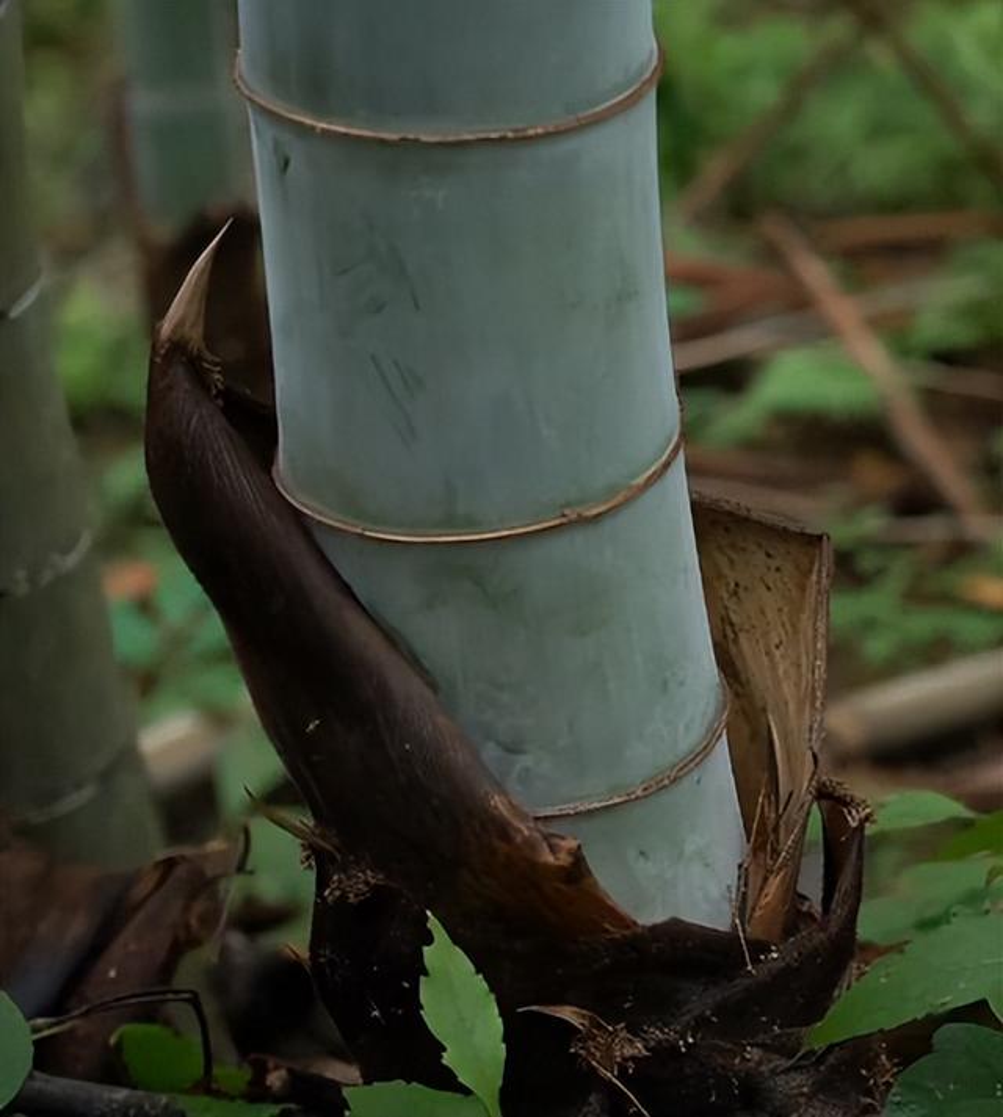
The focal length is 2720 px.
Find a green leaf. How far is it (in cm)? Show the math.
Position in the image: (171, 1061)
Edge pixels: (112, 1041), (246, 1088)
Size in pixels = √((246 - 112)² + (1088 - 1041)²) = 142 px
True size ≈ 4.2 cm
Distance from the camera = focal length × true size / size in pixels = 2720 × 4.2 / 142 = 80.5 cm
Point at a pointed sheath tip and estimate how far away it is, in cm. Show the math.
Position in the image: (191, 303)
Edge pixels: (176, 343), (231, 218)
Size in pixels = √((231 - 176)² + (343 - 218)²) = 137 px
True size ≈ 3.4 cm
Distance from the camera = focal length × true size / size in pixels = 2720 × 3.4 / 137 = 67.5 cm
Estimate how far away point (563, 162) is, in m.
0.61
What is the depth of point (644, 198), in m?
0.64
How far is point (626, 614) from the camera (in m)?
0.67
